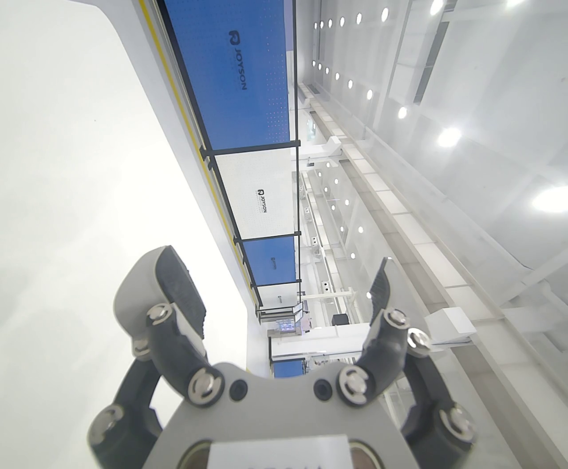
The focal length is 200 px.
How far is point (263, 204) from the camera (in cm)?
250.3
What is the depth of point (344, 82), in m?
6.112
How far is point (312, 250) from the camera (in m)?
6.412
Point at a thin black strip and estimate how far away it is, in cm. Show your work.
Position in the image: (275, 147)
Opposite edges: (206, 154), (300, 142)
Size in pixels = sqrt((300 - 206)**2 + (154 - 142)**2) = 95 px
True size ~ 98.5 cm
Depth = focal length * true size / size in pixels = 200 * 98.5 / 95 = 207.4 cm
